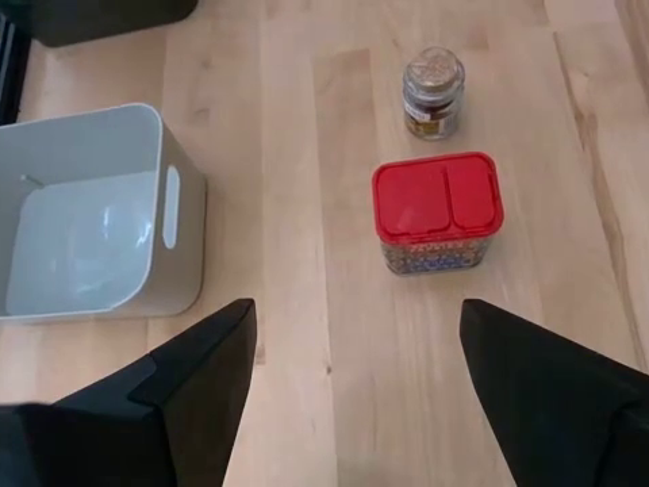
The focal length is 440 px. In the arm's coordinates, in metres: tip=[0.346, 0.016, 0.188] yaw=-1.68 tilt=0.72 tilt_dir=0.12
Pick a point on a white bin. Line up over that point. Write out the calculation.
White bin: pixel (76, 188)
Spot straight below the gripper: (394, 376)
Offset right in the picture ≈ -0.265 m
Offset up in the picture ≈ 0.159 m
Picture right, in the arm's axes = (cos(yaw), sin(yaw)) = (cos(-1.68), sin(-1.68)) = (-0.109, -0.994)
Picture up, in the arm's axes = (-sin(yaw), cos(yaw)) = (0.994, -0.109)
Move = offset right × picture right + offset up × picture up = -0.265 × (-0.109, -0.994) + 0.159 × (0.994, -0.109) = (0.187, 0.246) m
Target = tip + move = (0.346, 0.016) + (0.187, 0.246) = (0.533, 0.262) m
Distance to move = √(0.187² + 0.246²) = 0.309 m
Lined up already (within 0.02 m)? 0.309 ≥ 0.02, so no
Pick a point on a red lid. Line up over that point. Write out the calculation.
Red lid: pixel (437, 196)
Spot straight below the gripper: (394, 376)
Offset right in the picture ≈ 0.031 m
Offset up in the picture ≈ 0.085 m
Picture right, in the arm's axes = (cos(yaw), sin(yaw)) = (cos(-1.68), sin(-1.68)) = (-0.109, -0.994)
Picture up, in the arm's axes = (-sin(yaw), cos(yaw)) = (0.994, -0.109)
Move = offset right × picture right + offset up × picture up = 0.031 × (-0.109, -0.994) + 0.085 × (0.994, -0.109) = (0.081, -0.040) m
Target = tip + move = (0.346, 0.016) + (0.081, -0.040) = (0.427, -0.024) m
Distance to move = √(0.081² + (-0.040)²) = 0.090 m
Lined up already (within 0.02 m)? 0.090 ≥ 0.02, so no
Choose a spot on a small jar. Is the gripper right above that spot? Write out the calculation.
Small jar: pixel (433, 80)
Spot straight below the gripper: (394, 376)
Offset right in the picture ≈ 0.037 m
Offset up in the picture ≈ 0.174 m
Picture right, in the arm's axes = (cos(yaw), sin(yaw)) = (cos(-1.68), sin(-1.68)) = (-0.109, -0.994)
Picture up, in the arm's axes = (-sin(yaw), cos(yaw)) = (0.994, -0.109)
Move = offset right × picture right + offset up × picture up = 0.037 × (-0.109, -0.994) + 0.174 × (0.994, -0.109) = (0.169, -0.056) m
Target = tip + move = (0.346, 0.016) + (0.169, -0.056) = (0.515, -0.040) m
Distance to move = √(0.169² + (-0.056)²) = 0.178 m
Lined up (within 0.02 m)? 0.178 ≥ 0.02, so no
